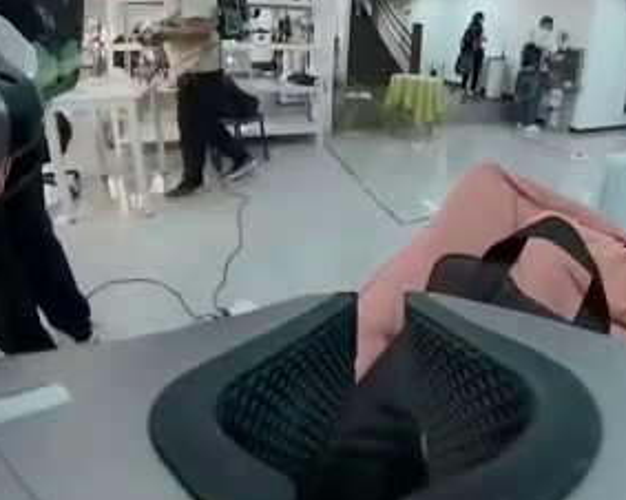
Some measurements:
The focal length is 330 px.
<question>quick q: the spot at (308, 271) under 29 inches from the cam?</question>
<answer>nope</answer>
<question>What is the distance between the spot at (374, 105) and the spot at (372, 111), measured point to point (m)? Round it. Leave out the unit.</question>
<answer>0.09</answer>
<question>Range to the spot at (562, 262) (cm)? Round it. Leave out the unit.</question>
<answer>38</answer>
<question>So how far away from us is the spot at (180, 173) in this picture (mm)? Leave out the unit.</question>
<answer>2740</answer>
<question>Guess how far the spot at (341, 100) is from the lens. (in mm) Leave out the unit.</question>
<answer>3659</answer>
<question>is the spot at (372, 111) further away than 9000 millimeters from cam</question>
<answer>nope</answer>
